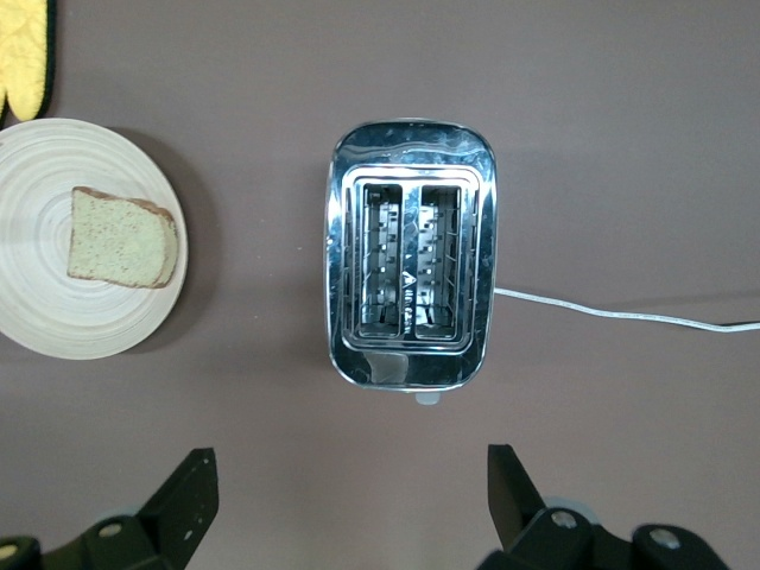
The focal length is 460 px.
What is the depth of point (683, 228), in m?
0.575
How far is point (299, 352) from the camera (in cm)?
62.2
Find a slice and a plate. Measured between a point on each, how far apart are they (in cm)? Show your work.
Slice: at (122, 236), depth ≈ 57.0 cm
Plate: at (62, 315), depth ≈ 60.8 cm
Offset across the image ≈ 14.4 cm
Depth offset = 60.8 - 57.0 = 3.8 cm
Distance = √(offset across the image² + depth offset²) = √(14.4² + 3.8²) = 14.9 cm
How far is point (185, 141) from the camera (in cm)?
58.9
